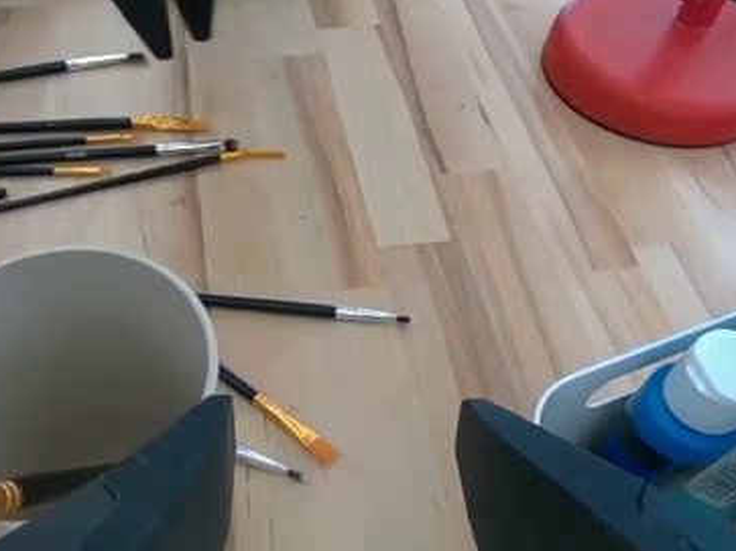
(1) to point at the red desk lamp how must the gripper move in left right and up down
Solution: Translate 218 mm right and 79 mm up.
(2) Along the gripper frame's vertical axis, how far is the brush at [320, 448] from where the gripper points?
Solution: The gripper should go 86 mm down.
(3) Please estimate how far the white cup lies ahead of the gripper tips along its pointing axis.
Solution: Close to 105 mm.
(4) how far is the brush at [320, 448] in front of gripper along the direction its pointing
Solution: Around 160 mm forward.
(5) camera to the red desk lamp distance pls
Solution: It's 401 mm away.
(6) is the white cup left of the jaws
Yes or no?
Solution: yes
